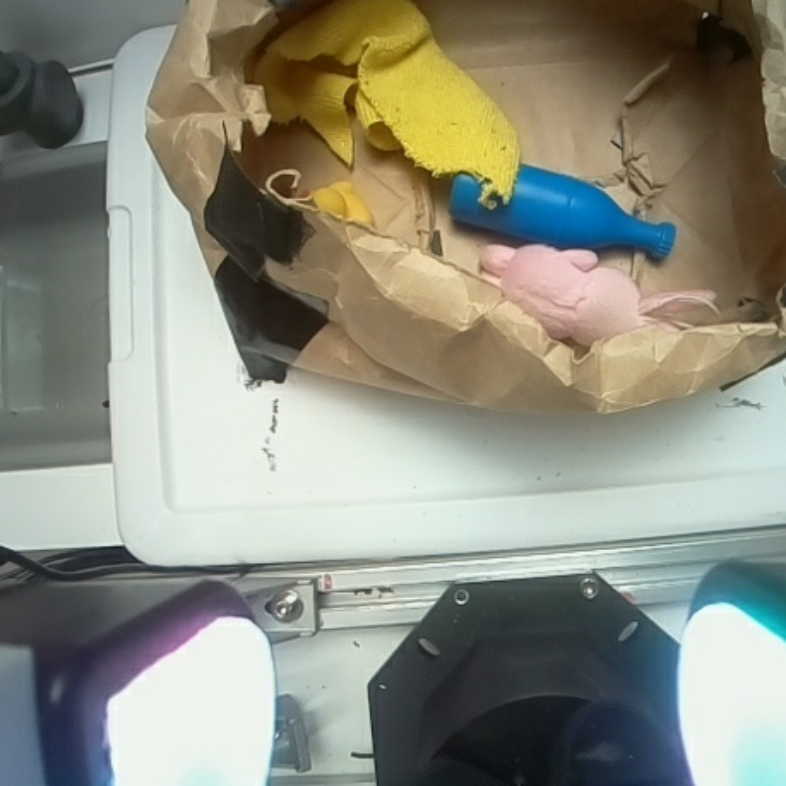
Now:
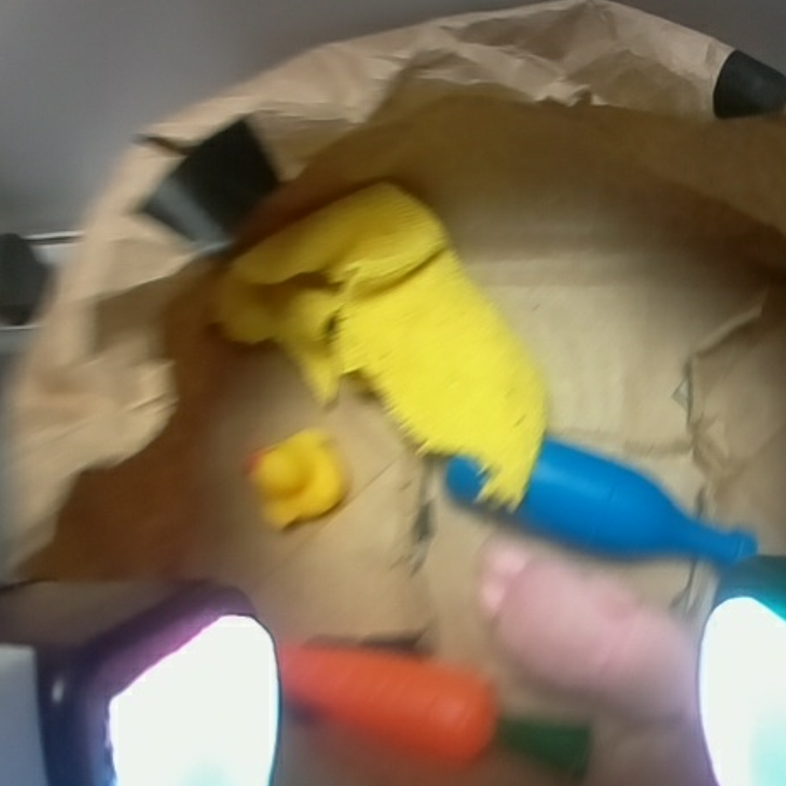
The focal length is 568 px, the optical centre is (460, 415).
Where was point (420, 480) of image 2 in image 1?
[429, 213]
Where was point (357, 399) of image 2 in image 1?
[374, 159]
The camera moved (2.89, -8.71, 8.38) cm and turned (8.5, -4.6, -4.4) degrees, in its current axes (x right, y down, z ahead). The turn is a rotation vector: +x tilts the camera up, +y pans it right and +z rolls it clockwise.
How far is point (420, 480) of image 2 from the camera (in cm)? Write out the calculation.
Same point in image 1: (429, 213)
Lens distortion: small
With the camera's turn undone = (429, 213) rotated by (-8.5, 4.6, 4.4) degrees = (487, 304)
Parallax in y = 304 - 480 = -176 px
Pixels from centre = 304 - 415 = -111 px
Depth = (focal length * move down - pixels from centre * move ahead) / parallax = (568 * (-8.71) - (-111) * 8.38) / (-176) = (-4947.28 - (-930.18)) / (-176) = -4017.1 / (-176) = 22.8 cm
